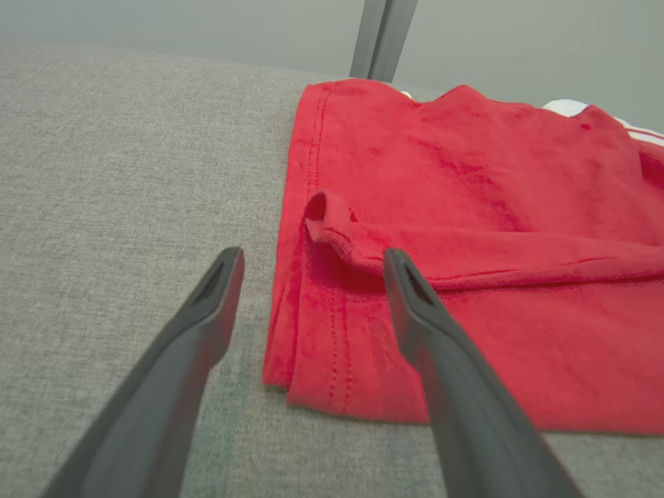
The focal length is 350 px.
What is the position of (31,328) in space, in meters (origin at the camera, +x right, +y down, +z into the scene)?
(-0.103, 0.028, 0.111)

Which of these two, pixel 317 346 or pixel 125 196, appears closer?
pixel 317 346

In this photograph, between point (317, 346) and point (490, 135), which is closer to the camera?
point (317, 346)

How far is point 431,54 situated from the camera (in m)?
0.576

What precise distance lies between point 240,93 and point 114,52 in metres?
0.130

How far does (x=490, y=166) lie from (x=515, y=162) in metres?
0.019

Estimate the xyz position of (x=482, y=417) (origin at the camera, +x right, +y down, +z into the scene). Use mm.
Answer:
(26, 29, 63)

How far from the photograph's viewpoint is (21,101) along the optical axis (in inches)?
7.56

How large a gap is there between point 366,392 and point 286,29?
0.562 meters

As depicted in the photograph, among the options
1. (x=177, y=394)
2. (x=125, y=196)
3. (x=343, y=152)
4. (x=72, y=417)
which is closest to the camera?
(x=177, y=394)

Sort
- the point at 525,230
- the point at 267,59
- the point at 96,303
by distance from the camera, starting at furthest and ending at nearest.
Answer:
the point at 267,59
the point at 525,230
the point at 96,303

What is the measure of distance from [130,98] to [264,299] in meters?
0.175

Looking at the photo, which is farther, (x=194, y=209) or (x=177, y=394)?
(x=194, y=209)

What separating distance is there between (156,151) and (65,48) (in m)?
0.187

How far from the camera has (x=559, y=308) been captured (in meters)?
0.150

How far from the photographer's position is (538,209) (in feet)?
0.621

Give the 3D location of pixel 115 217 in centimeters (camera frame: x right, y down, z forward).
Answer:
(-9.5, -1.4, 14.7)

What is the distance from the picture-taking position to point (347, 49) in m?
0.555

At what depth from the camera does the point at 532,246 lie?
0.522ft

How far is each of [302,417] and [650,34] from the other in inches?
31.82

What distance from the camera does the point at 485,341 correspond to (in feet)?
0.450

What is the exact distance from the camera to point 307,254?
0.143m

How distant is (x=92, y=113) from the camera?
0.196m
